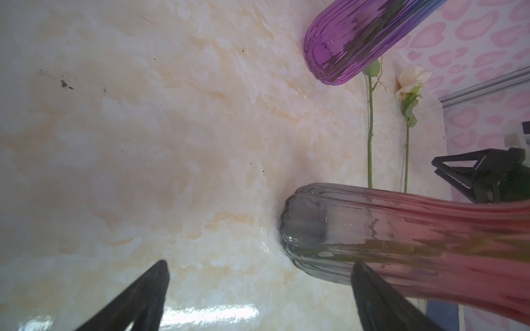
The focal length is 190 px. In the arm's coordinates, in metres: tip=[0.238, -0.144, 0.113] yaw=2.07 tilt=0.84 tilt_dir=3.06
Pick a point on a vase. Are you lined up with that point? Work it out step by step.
Vase: pixel (448, 251)
Going straight down, the gripper lands at: (199, 241)
Offset right in the image ≈ 0.110 m
Offset up in the image ≈ 0.005 m (measured in the arm's xy plane; from this camera angle, the point appears below the landing spot)
Image right, in the arm's axes = (cos(yaw), sin(yaw)) = (cos(2.07), sin(2.07)) = (-0.479, 0.878)
Image up, in the arm's axes = (-sin(yaw), cos(yaw)) = (-0.878, -0.479)
Move = offset right · image right + offset up · image up = 0.110 · (-0.479, 0.878) + 0.005 · (-0.878, -0.479) = (-0.057, 0.094) m
Target = tip + move = (0.238, -0.144) + (-0.057, 0.094) = (0.181, -0.050) m
Length of the move = √((-0.057)² + 0.094²) = 0.110 m
Lined up (within 0.02 m)? 0.110 ≥ 0.02, so no
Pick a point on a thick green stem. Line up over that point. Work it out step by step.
Thick green stem: pixel (370, 90)
Going straight down, the gripper lands at: (199, 241)
Offset right in the image ≈ 0.337 m
Offset up in the image ≈ 0.253 m
Image right, in the arm's axes = (cos(yaw), sin(yaw)) = (cos(2.07), sin(2.07)) = (-0.479, 0.878)
Image up, in the arm's axes = (-sin(yaw), cos(yaw)) = (-0.878, -0.479)
Move = offset right · image right + offset up · image up = 0.337 · (-0.479, 0.878) + 0.253 · (-0.878, -0.479) = (-0.384, 0.175) m
Target = tip + move = (0.238, -0.144) + (-0.384, 0.175) = (-0.146, 0.031) m
Length of the move = √((-0.384)² + 0.175²) = 0.422 m
Lined up before the move (within 0.02 m)? 0.422 ≥ 0.02, so no
